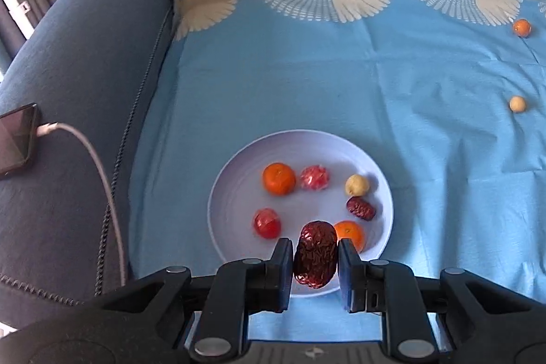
Width-wise, the orange fruit seen at (x=279, y=178) comes in at 3.8 centimeters.
